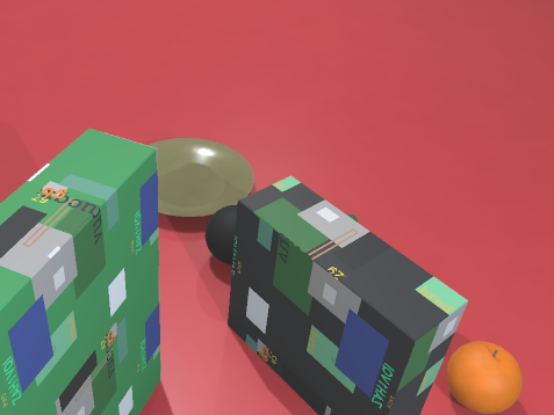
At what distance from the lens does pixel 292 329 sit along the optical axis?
561mm

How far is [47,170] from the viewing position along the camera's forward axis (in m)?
0.40

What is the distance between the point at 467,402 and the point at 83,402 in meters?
0.34

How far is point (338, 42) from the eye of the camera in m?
1.21

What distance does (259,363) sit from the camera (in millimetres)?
618

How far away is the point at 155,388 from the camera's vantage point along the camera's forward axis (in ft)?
1.91

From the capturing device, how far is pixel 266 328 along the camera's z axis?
1.946ft

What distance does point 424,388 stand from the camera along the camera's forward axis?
1.764 ft

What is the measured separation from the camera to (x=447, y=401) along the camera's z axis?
2.002ft

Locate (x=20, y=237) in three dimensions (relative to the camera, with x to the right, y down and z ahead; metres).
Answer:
(-0.143, 0.017, 0.346)

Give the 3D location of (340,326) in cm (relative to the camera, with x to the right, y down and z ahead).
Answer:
(4.9, 9.3, 50.5)

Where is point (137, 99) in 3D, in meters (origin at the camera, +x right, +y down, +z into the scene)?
(-0.218, -0.170, 0.981)

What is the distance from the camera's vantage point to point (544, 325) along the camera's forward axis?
701 mm
